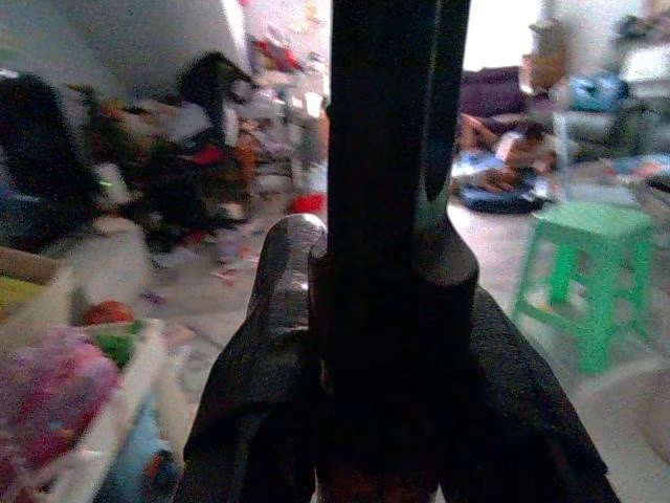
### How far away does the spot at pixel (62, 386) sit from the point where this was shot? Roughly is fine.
690 millimeters

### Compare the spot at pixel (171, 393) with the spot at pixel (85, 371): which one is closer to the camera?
the spot at pixel (85, 371)

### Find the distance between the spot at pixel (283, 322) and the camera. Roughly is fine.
65 millimeters

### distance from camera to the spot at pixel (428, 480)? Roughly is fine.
67 millimeters

